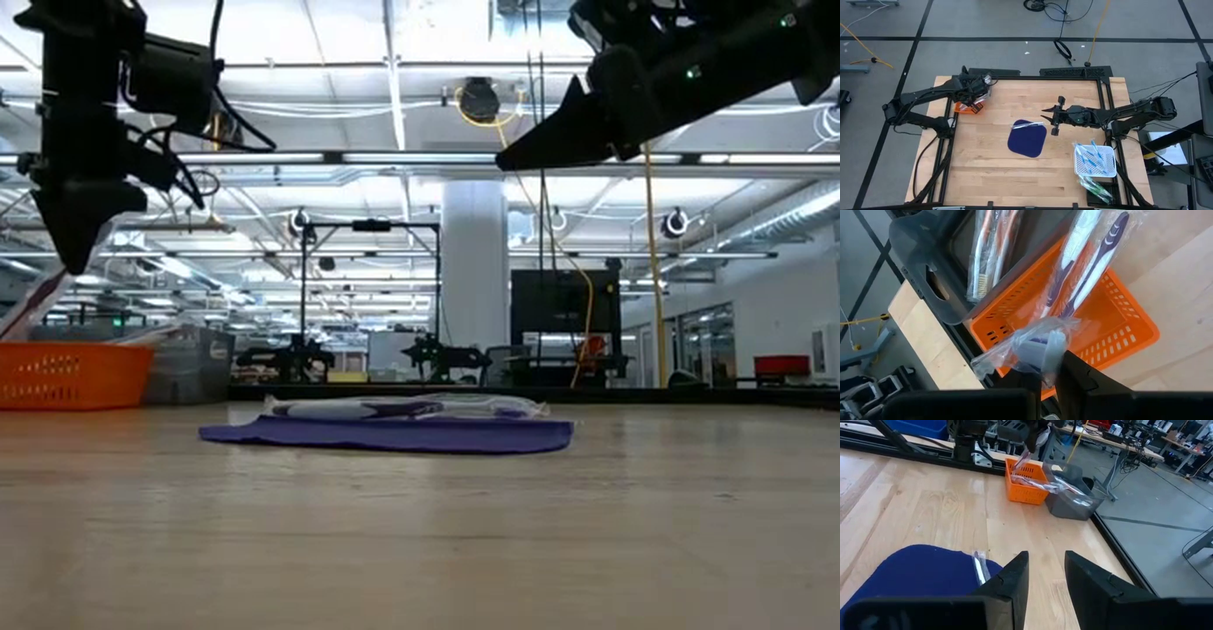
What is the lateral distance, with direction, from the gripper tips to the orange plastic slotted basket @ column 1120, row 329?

8 cm right

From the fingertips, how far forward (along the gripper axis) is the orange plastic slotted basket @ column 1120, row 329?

8 cm

